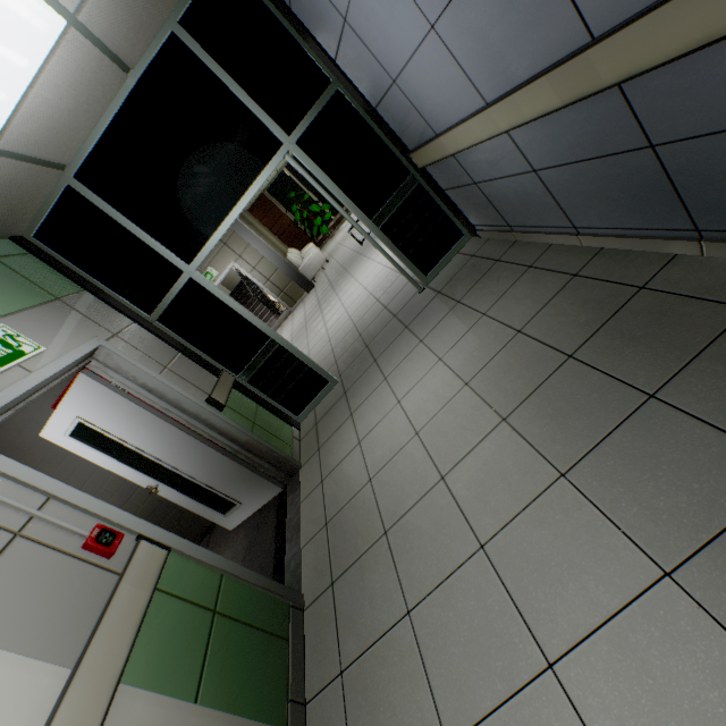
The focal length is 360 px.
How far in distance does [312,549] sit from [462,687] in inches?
59.8

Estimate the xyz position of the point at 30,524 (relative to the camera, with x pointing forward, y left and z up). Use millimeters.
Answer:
(1664, 1526, -741)

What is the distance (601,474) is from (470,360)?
4.24ft

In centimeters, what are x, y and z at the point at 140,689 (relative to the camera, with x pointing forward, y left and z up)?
(147, 90, -132)

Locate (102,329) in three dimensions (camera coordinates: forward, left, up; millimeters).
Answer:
(3191, 2289, 294)

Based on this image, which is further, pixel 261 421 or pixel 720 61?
pixel 261 421

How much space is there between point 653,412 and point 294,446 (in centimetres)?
326

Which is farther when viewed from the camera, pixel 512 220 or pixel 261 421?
pixel 261 421

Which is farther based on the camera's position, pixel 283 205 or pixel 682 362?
pixel 283 205

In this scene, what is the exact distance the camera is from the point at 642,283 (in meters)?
1.95

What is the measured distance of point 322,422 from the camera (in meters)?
4.05

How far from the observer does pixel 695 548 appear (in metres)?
1.16

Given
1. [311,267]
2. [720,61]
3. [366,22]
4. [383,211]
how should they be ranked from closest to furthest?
[720,61], [366,22], [383,211], [311,267]

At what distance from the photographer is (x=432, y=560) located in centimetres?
187

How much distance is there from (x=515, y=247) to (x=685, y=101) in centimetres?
193

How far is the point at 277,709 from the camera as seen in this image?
1.81 meters

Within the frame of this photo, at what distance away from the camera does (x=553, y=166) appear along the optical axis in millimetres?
2102

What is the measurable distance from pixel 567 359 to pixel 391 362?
1.86 m

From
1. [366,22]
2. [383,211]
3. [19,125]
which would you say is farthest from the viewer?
[383,211]

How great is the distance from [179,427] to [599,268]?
351cm

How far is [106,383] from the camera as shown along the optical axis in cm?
306

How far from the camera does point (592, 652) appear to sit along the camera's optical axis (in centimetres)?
119

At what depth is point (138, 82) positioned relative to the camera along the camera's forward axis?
3.14m
